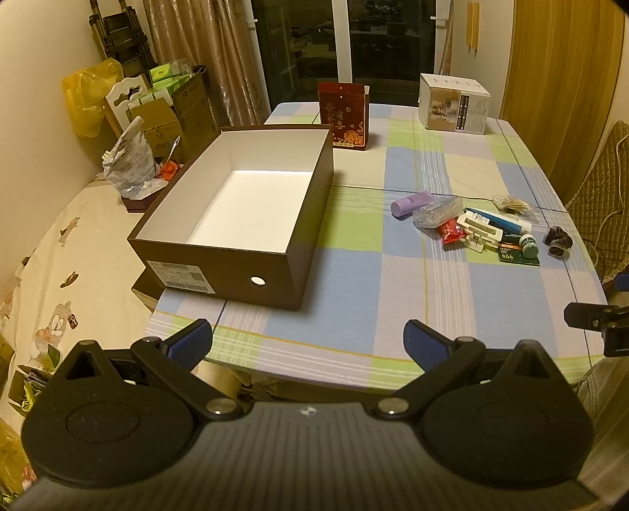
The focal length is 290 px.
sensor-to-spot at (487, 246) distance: 17.8 in.
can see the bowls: NO.
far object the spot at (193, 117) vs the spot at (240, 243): The spot at (193, 117).
